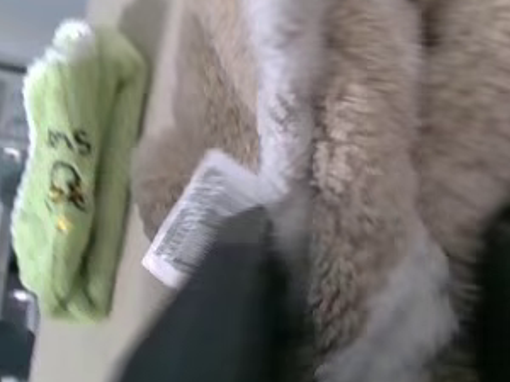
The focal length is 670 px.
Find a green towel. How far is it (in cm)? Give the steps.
Pixel: (87, 82)
Edges: (49, 316), (94, 27)
Size in pixels = sqrt((94 - 49)^2 + (316 - 27)^2) = 292 px
Real size ≈ 16.4 cm
Distance from the camera = focal length * real size / size in pixels = 670 * 16.4 / 292 = 37.6 cm
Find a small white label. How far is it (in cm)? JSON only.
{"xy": [220, 191], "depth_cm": 11.3}
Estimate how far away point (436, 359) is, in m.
0.076
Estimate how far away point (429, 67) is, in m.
0.082
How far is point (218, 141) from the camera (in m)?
0.118
